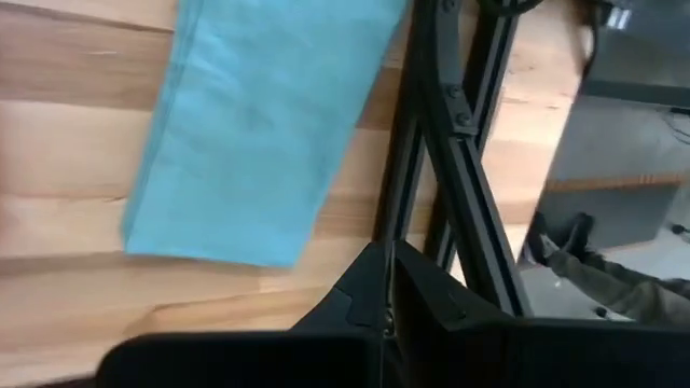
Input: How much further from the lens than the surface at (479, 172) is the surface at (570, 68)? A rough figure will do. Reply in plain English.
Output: About 94 millimeters.
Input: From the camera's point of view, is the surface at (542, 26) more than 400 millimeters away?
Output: Nope
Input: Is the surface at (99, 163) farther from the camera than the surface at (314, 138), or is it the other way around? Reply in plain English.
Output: I think the surface at (314, 138).
